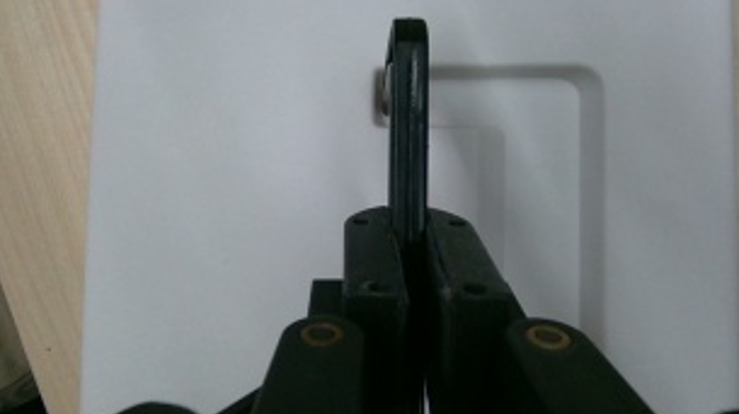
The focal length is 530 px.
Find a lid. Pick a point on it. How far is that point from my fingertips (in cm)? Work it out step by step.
Where the fingertips would meet: pixel (391, 251), depth ≈ 11.2 cm
Lid: pixel (238, 163), depth ≈ 15.1 cm
Forward = object depth − fingertip depth = 15.1 − 11.2 = 3.9 cm
Right of the fingertips ≈ -4.1 cm
Down from the fingertips ≈ -2.2 cm
Straight-line distance = √(forward² + right² + down²) = √(3.9² + (-4.1)² + (-2.2)²) = 6.1 cm
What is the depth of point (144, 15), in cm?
15.2
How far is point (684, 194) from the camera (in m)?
0.144
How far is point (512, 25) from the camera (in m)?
0.143
